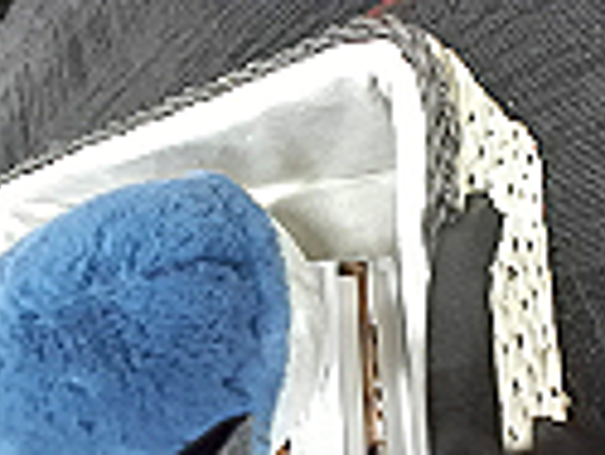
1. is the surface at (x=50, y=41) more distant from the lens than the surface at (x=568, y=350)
yes
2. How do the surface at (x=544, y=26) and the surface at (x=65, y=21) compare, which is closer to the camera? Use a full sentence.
Comparing the surface at (x=544, y=26) with the surface at (x=65, y=21), the nearer to the camera is the surface at (x=544, y=26).
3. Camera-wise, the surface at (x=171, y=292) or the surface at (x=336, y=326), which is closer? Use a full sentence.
Between the surface at (x=171, y=292) and the surface at (x=336, y=326), the one more in the foreground is the surface at (x=171, y=292).
